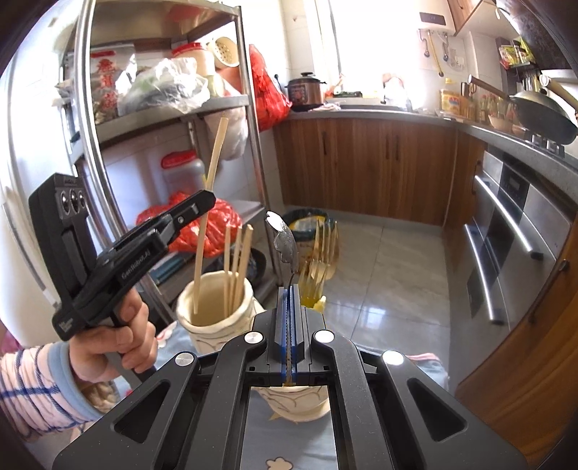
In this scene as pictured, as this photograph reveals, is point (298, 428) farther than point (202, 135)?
No

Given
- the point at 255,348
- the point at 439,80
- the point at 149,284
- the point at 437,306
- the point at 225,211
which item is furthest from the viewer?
the point at 439,80

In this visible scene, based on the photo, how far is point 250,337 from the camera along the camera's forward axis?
0.259ft

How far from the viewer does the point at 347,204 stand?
1495mm

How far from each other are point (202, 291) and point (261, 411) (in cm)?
17.6

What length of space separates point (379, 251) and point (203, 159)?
1.103 m

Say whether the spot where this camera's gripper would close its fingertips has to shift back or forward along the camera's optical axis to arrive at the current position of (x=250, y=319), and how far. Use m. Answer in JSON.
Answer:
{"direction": "forward", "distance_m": 0.076}

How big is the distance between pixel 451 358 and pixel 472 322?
20.1 centimetres

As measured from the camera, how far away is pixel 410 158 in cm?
112.0

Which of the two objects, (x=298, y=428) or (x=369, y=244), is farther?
(x=369, y=244)

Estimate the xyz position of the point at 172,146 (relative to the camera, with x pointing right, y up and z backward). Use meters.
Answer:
(-0.499, 0.394, -0.796)

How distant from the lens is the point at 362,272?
1153 millimetres

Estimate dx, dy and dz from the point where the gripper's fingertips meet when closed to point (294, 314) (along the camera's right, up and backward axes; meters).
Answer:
(0.001, 0.002, 0.033)

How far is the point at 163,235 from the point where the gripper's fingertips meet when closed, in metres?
0.097

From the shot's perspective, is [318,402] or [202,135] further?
[202,135]

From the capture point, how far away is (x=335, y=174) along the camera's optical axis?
1419 millimetres

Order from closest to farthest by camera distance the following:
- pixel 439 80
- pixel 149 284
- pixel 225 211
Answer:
pixel 149 284 < pixel 225 211 < pixel 439 80

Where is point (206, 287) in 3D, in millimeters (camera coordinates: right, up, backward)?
(-94, -55, -236)

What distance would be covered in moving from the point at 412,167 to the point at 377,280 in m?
0.706

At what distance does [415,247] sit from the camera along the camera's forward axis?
4.097 feet

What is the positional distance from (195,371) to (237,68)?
49.17 inches

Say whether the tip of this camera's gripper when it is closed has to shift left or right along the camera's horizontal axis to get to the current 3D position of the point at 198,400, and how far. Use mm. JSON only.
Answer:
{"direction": "left", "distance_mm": 33}

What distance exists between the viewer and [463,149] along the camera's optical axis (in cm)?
80.7

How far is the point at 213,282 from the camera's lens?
23.9 cm

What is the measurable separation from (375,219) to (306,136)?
733mm

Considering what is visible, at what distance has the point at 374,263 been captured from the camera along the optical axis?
1.199 meters

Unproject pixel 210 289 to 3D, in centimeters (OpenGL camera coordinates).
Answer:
(-9.0, -5.7, -23.8)
